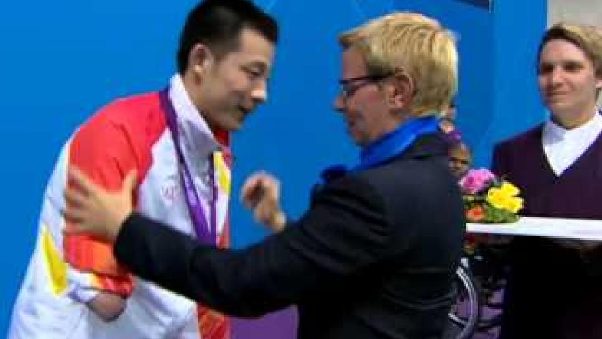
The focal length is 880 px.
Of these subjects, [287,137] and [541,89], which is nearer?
[541,89]

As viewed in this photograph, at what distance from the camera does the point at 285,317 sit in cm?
201

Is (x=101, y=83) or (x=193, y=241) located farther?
(x=101, y=83)

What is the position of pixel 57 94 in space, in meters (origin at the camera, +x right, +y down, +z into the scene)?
(-0.89, -0.27, 3.17)

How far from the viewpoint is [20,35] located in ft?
9.94

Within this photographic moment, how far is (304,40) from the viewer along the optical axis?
14.7 ft

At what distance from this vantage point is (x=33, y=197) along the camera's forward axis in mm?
3119

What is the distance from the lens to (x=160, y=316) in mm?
1660

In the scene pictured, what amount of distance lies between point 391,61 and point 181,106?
447 millimetres

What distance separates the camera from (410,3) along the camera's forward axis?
5.27 meters

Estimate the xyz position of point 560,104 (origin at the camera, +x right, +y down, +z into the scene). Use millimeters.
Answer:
(623, -155, 2135)

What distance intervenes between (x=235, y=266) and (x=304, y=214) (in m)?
0.14

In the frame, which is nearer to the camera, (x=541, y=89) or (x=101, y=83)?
(x=541, y=89)

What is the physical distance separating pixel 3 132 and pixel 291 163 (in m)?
1.78

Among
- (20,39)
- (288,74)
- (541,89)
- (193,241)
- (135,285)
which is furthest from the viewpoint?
(288,74)

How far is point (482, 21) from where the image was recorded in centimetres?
596

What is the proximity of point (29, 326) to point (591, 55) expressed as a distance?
1.41 metres

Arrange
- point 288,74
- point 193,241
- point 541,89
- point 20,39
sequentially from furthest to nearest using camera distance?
point 288,74
point 20,39
point 541,89
point 193,241

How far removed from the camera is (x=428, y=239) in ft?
4.36

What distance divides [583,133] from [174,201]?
1.07 metres

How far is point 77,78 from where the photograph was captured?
3.24 meters

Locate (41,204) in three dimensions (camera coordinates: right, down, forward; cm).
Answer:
(-95, 13, 315)

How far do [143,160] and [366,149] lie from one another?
43 cm
